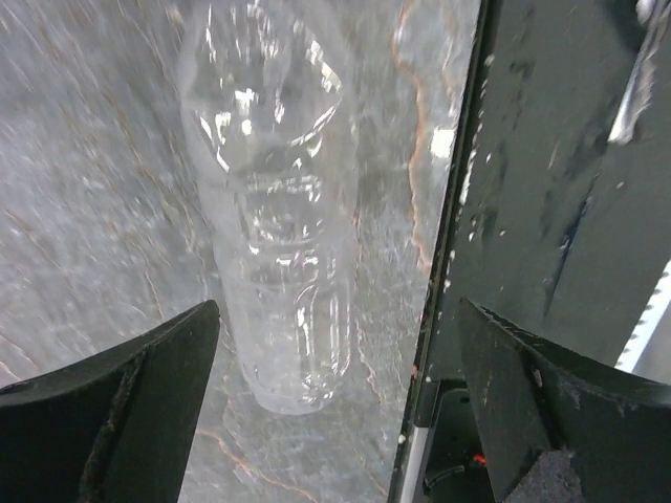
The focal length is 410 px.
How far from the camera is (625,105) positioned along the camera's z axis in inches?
6.96

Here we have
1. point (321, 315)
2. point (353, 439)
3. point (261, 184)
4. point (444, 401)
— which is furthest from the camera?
point (353, 439)

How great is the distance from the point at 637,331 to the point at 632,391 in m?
0.22

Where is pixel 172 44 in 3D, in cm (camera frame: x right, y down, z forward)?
(-7.2, -8.9, 17.3)

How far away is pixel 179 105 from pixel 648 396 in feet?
0.64

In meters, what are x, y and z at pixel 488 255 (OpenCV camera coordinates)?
(0.078, 0.001, 0.220)

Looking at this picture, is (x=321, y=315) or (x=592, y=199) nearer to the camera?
(x=592, y=199)

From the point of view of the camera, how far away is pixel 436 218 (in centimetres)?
21.1

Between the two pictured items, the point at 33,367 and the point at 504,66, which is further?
the point at 33,367

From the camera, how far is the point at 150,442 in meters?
0.09

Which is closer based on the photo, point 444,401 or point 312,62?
point 312,62

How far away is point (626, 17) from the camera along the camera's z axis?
0.16 m

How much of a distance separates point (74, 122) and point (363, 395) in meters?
0.23

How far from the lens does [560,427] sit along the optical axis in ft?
0.25

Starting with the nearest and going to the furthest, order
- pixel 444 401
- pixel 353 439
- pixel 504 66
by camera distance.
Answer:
pixel 504 66 < pixel 444 401 < pixel 353 439

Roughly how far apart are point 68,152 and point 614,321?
1.012 feet

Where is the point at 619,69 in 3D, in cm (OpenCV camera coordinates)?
(11.6, -7.7, 17.0)

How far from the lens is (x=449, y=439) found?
0.938 ft

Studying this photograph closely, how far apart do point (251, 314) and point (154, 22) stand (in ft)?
0.51

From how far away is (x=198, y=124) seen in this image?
18.9 centimetres

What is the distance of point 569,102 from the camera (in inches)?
7.01

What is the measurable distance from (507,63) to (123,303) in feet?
0.79

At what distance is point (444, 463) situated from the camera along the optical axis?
0.966 feet
